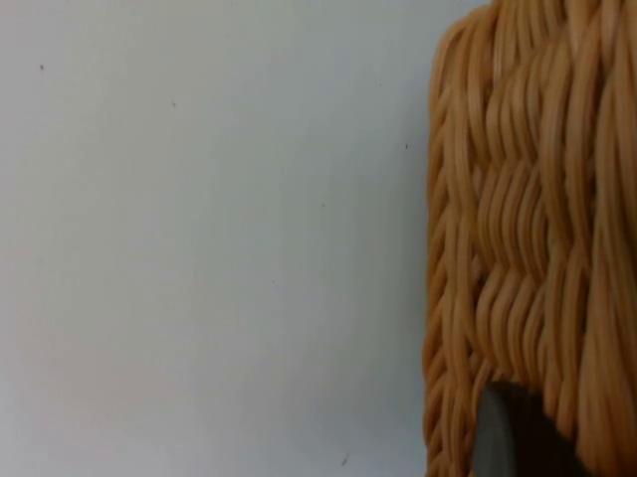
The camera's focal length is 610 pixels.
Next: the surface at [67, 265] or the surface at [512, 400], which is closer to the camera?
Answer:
That's the surface at [512, 400].
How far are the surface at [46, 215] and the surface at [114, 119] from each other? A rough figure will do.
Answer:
About 3 centimeters, straight-line.
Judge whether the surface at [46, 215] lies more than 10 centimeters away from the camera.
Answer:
yes
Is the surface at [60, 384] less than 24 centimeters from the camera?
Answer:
yes
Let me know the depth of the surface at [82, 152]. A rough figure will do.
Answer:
18 centimeters.
